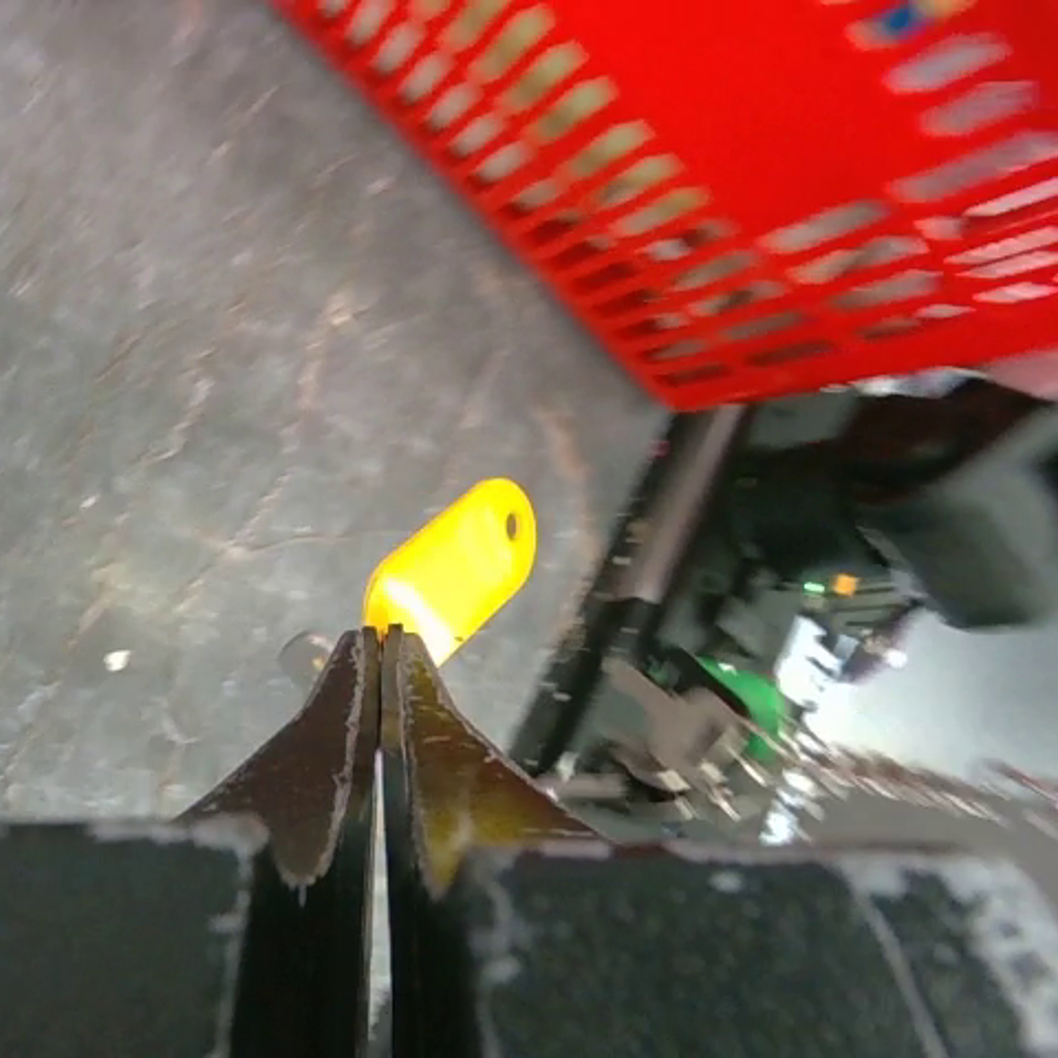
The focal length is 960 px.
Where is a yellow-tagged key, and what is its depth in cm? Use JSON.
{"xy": [452, 571], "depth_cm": 16.1}
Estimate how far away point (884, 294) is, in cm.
31.2
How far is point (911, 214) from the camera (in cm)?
28.0
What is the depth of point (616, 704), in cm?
40.9
